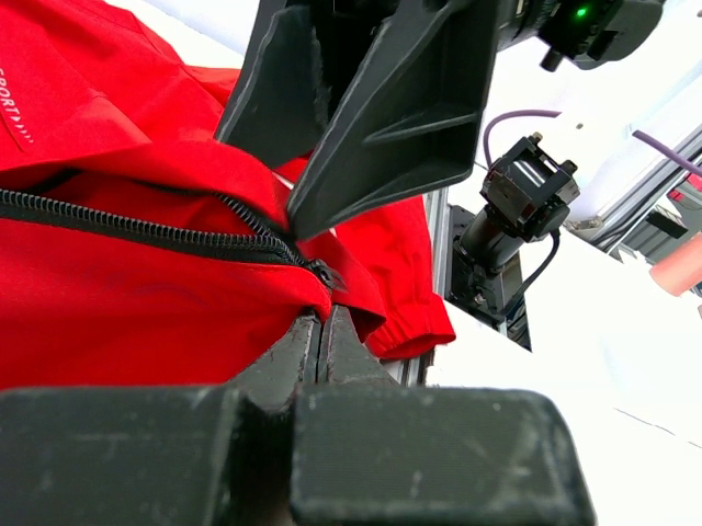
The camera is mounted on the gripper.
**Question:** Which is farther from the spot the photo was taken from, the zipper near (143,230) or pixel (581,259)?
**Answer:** pixel (581,259)

